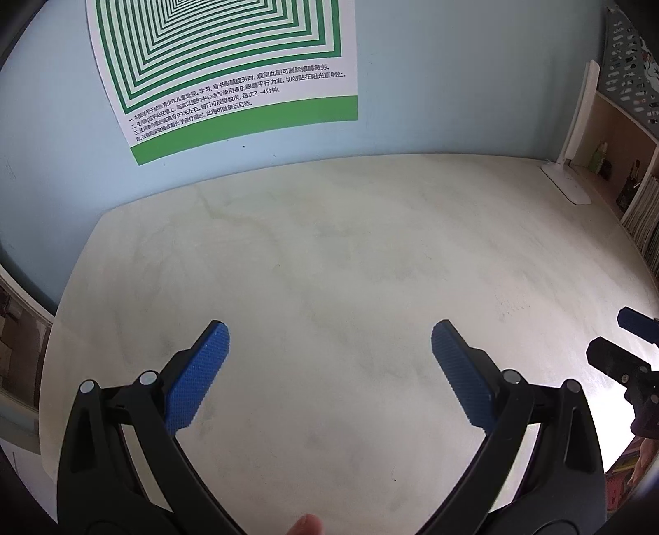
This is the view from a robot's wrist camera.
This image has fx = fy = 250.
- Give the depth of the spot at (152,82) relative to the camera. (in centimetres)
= 28.9
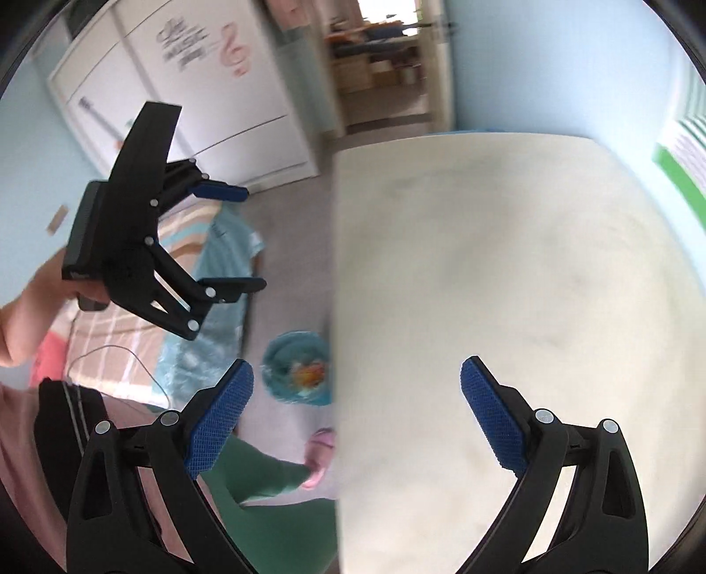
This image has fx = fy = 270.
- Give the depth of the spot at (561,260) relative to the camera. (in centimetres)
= 29.6
